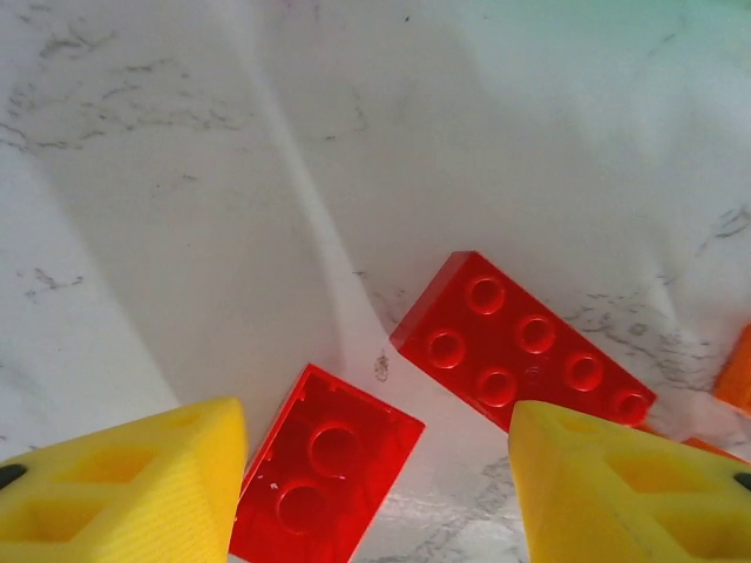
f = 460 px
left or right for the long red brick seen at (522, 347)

right

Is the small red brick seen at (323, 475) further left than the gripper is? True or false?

True

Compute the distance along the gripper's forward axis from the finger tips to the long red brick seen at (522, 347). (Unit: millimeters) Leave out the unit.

21

